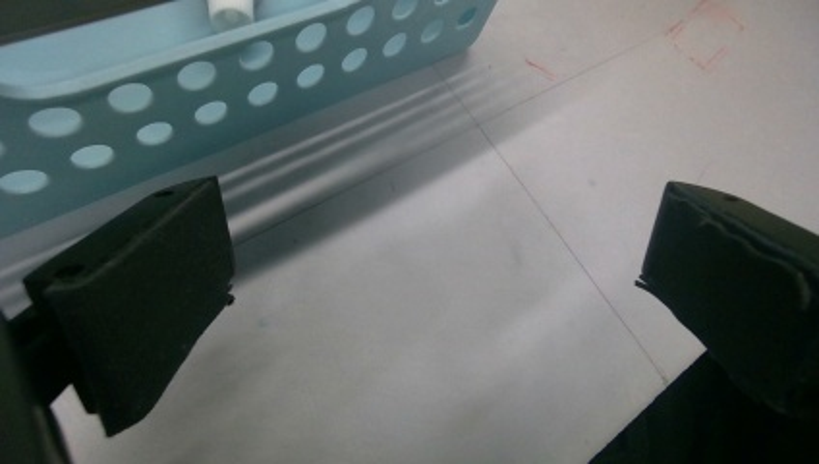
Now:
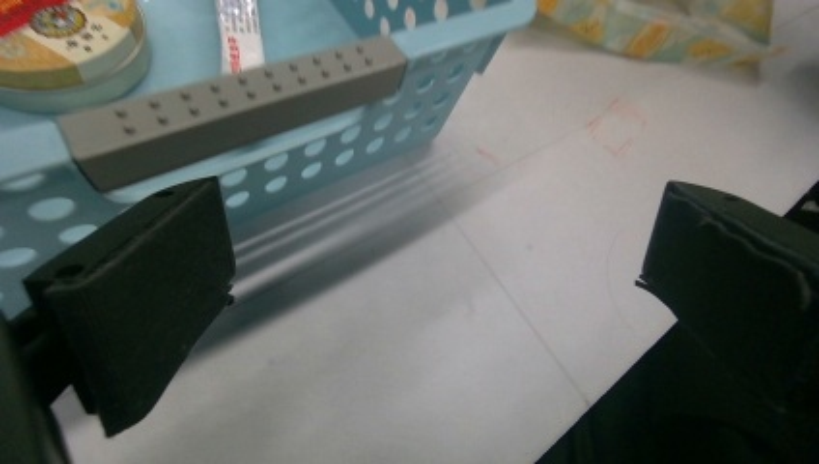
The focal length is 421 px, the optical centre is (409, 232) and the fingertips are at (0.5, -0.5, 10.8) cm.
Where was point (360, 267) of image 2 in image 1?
[376, 206]
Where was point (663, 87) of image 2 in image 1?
out of view
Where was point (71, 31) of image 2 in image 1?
out of view
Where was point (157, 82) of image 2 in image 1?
out of view
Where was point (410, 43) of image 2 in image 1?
out of view
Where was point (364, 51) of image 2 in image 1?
out of view
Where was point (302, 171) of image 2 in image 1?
[297, 76]
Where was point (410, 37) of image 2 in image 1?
out of view
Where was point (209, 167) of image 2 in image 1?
[153, 53]
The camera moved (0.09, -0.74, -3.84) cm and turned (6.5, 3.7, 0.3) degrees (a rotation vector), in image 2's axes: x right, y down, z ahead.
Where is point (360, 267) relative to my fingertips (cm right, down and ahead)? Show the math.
Same point in image 1: (376, 206)
Lens distortion: small
With the camera's turn undone = (376, 206) rotated by (-6.5, -3.7, -0.3) degrees = (348, 254)
Shift in y = 254 - 267 = -13 px
Pixels from centre = 254 - 232 = 22 px
Depth = (focal length * move down - pixels from centre * move ahead) / shift = (421 * (-0.74) - 22 * (-3.84)) / (-13) = (-311.54 - (-84.48)) / (-13) = -227.06 / (-13) = 17.5 cm
Right of the camera = (x - centre x) * depth / focal length = (360 - 409) * 17.5 / 421 = -2.0 cm
Down from the camera = (y - centre y) * depth / focal length = (267 - 232) * 17.5 / 421 = 1.5 cm
Offset = (right, down, depth) - fingertips = (-2.0, 1.5, 17.5) - (0.5, -0.5, 10.8) = (-2.5, 2.0, 6.7) cm
Would closing now pinch that exact spot? no
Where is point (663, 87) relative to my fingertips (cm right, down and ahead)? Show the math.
Same point in image 1: out of view, so can't triangulate
Depth by eye ~ 28.6 cm
Right of the camera ~ 17.4 cm
Down from the camera ~ -9.9 cm
Offset = (right, down, depth) - fingertips = (17.4, -9.9, 28.6) - (0.5, -0.5, 10.8) = (16.9, -9.4, 17.8) cm
Would closing now pinch that exact spot? no
